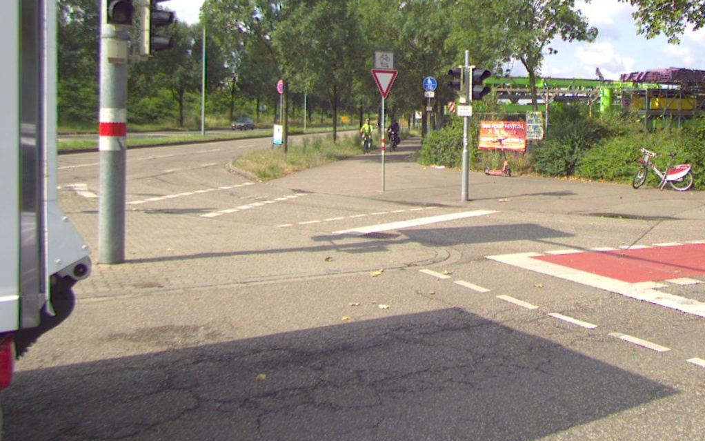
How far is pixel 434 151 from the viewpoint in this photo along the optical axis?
1005 inches

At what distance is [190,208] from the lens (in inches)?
562

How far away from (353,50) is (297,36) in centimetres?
633

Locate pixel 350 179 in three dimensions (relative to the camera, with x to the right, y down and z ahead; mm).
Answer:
(-42, -1233, 21554)

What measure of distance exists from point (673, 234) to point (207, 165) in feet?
62.3

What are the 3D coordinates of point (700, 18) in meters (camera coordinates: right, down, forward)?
(10.60, -5.88, 19.59)

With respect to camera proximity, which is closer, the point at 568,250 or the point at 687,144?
the point at 568,250

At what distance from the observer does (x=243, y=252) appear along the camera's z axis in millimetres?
9063

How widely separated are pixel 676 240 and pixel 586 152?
34.8 ft

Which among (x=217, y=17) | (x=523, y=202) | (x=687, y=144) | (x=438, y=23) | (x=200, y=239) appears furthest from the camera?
(x=438, y=23)

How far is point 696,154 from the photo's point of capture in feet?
59.2

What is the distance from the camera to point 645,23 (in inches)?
817

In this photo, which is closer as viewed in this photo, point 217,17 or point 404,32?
point 217,17

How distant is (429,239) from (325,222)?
2.67 metres

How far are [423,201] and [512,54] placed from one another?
19.6ft

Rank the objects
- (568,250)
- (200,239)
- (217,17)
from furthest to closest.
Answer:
(217,17)
(200,239)
(568,250)

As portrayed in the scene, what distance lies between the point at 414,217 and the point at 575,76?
872 inches

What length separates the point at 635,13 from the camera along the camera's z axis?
2075 centimetres

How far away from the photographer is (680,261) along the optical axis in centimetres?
844

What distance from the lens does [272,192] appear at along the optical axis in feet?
61.7

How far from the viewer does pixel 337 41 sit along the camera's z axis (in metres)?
28.5

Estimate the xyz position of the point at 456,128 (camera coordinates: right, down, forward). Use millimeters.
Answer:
(3891, -3311, 25328)
